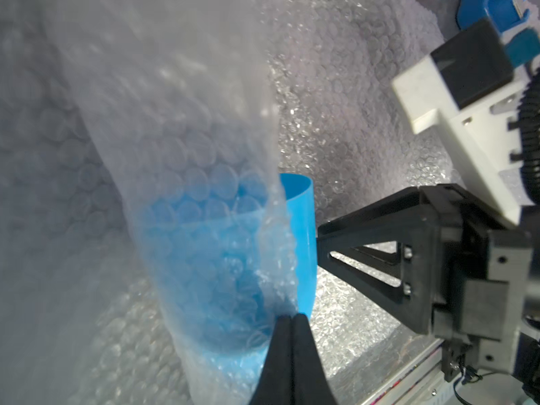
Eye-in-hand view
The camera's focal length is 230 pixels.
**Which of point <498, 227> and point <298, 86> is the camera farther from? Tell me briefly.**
The farther one is point <298, 86>.

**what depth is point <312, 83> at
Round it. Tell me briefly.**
Maybe 7 inches.

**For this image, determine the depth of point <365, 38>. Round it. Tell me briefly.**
It's 7 inches away.

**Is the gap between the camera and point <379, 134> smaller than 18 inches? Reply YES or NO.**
YES

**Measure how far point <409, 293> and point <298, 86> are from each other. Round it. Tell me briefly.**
6 inches

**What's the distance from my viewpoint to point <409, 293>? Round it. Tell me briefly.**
Looks like 4 inches.

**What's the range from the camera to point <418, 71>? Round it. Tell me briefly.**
About 4 inches from the camera.

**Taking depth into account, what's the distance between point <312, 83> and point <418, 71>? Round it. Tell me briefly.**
roughly 3 inches

